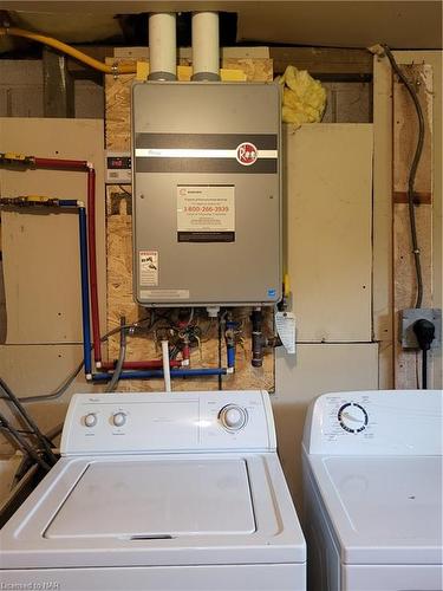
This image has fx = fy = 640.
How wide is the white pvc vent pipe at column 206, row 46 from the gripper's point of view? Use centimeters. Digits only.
7
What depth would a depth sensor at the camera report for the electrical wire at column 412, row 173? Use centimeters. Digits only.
190
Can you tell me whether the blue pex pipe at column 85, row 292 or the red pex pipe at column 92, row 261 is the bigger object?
red pex pipe
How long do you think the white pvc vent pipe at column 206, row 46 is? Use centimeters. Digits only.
19
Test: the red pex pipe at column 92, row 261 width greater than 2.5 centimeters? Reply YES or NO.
NO.
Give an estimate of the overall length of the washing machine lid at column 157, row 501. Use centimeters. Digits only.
43
